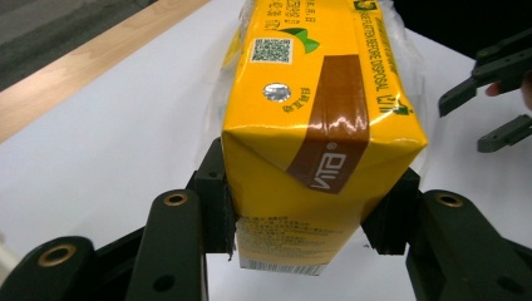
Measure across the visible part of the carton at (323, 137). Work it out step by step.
Actual size ≈ 4.4 cm
Edge pixels: (222, 137), (424, 137)
Size in pixels = 424 − 222 = 202 px
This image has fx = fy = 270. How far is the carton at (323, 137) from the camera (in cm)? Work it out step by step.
Depth = focal length × actual size / size in pixels = 270 × 4.4 / 202 = 5.9 cm
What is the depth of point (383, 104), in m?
0.063
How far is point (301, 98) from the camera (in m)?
0.064
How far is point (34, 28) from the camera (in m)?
1.236
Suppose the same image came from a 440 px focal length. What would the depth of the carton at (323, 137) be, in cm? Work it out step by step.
Depth = focal length × actual size / size in pixels = 440 × 4.4 / 202 = 9.6 cm
